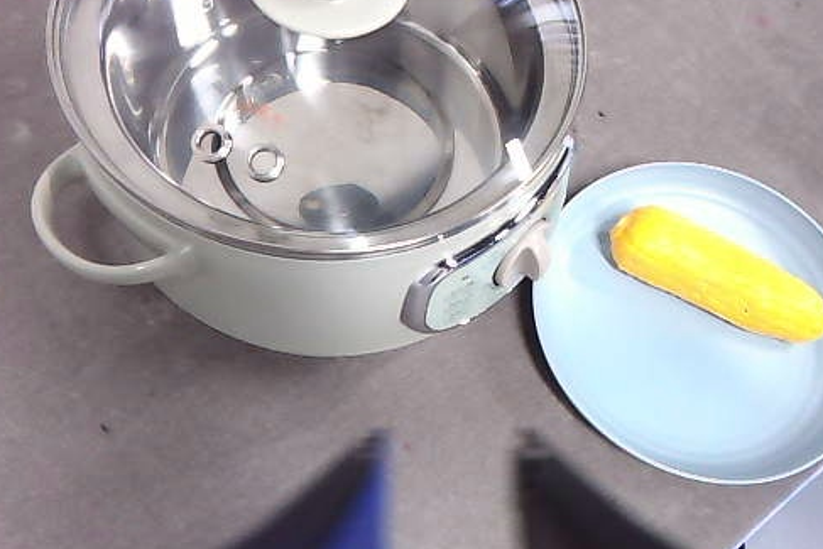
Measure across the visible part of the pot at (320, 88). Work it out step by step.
Real size ≈ 21.4 cm
Edges: (71, 125), (570, 125)
Size in pixels = 570 - 71 = 499 px
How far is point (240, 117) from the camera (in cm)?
44.2
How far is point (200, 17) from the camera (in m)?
0.405
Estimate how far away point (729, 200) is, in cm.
48.2
